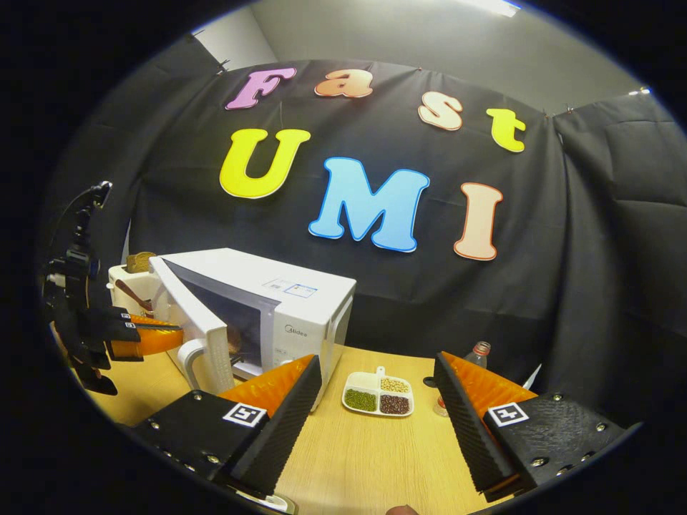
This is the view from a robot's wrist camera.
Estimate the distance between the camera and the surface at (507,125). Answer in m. approx. 0.607 meters
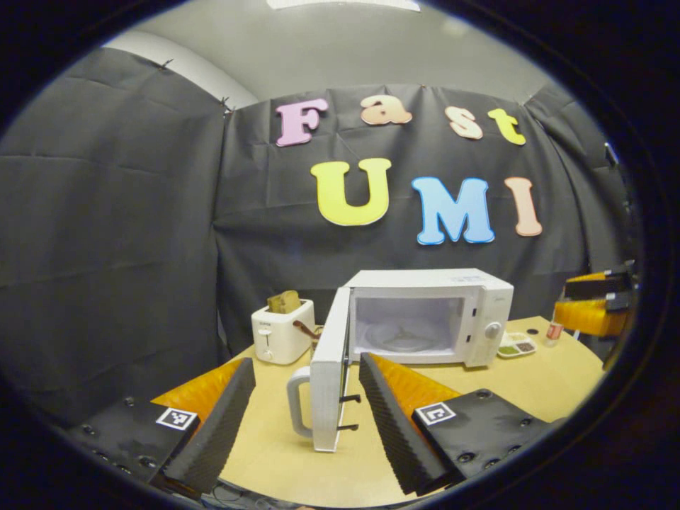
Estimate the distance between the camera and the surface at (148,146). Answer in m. approx. 0.557 meters
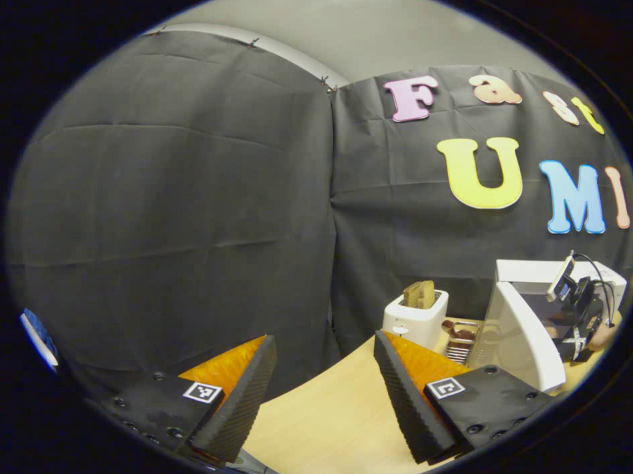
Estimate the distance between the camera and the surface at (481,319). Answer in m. approx. 0.586 meters
